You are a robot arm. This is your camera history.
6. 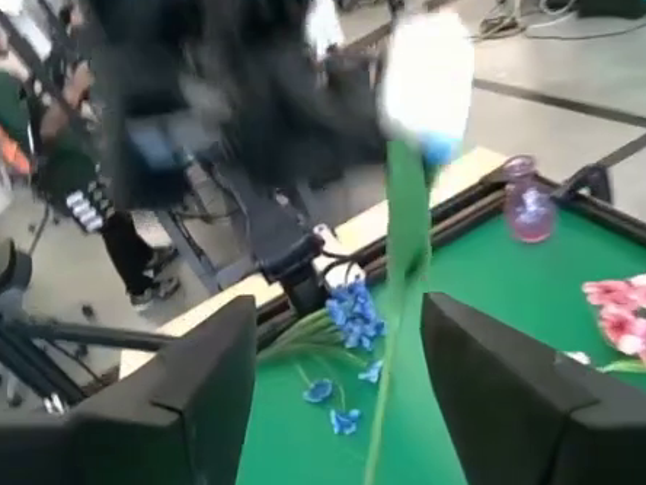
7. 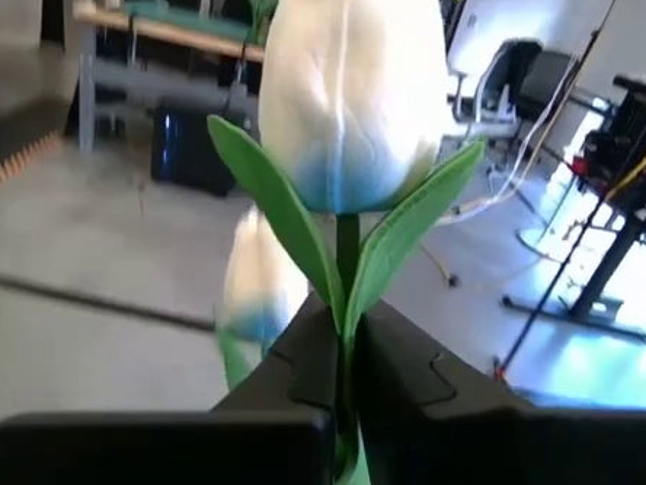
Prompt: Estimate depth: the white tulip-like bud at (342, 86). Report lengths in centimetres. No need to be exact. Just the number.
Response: 9

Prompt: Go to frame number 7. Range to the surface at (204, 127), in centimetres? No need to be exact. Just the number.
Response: 250

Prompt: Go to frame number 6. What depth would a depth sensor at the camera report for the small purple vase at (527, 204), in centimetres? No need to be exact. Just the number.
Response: 60

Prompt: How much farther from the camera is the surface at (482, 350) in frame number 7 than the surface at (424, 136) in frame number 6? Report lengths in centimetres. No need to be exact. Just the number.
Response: 193

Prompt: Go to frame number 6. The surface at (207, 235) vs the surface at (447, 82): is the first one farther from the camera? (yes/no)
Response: yes

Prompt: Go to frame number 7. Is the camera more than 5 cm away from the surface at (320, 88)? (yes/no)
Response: yes

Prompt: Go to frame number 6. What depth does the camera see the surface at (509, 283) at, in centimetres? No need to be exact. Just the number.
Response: 60

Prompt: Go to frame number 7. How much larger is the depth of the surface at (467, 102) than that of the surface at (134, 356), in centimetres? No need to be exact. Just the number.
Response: 261

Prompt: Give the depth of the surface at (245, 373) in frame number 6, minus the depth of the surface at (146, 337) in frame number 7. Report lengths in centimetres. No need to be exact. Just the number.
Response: -155

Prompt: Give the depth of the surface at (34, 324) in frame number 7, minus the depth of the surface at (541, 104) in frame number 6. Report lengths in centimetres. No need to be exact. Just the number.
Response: -98

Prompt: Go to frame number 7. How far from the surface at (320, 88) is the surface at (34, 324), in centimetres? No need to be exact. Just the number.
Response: 178

